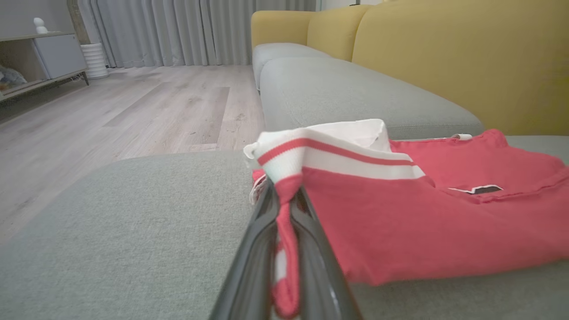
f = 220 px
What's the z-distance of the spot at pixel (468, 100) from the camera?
666 millimeters
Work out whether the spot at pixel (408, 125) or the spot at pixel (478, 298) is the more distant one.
The spot at pixel (408, 125)
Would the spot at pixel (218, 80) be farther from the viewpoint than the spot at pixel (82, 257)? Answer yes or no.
Yes
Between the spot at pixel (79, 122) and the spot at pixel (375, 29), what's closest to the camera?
The spot at pixel (375, 29)
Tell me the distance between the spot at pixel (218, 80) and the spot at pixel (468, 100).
2250 millimeters
